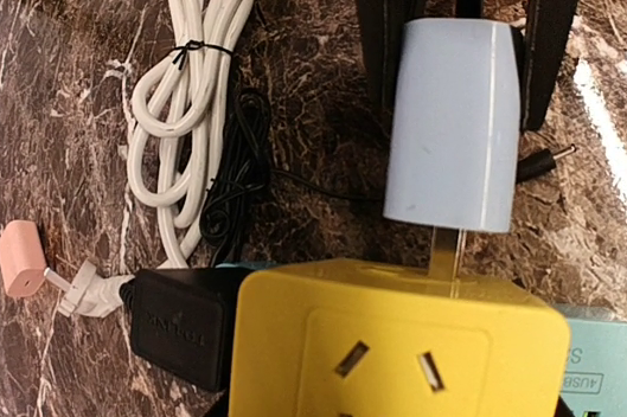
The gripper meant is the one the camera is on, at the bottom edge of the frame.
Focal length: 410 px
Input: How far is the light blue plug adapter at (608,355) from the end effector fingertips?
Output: I estimate 8 cm.
